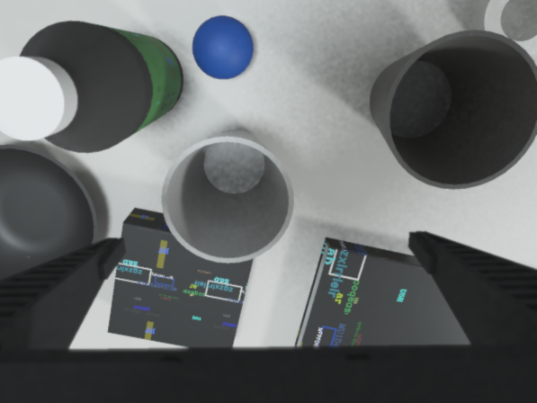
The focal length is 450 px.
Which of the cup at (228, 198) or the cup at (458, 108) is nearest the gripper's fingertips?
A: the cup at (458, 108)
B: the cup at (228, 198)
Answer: B
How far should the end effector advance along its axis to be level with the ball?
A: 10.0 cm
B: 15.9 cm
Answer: B
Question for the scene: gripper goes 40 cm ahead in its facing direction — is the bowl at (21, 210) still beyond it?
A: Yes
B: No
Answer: B
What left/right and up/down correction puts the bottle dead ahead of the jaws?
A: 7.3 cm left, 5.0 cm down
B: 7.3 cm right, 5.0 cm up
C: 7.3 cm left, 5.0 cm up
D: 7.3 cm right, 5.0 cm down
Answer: C
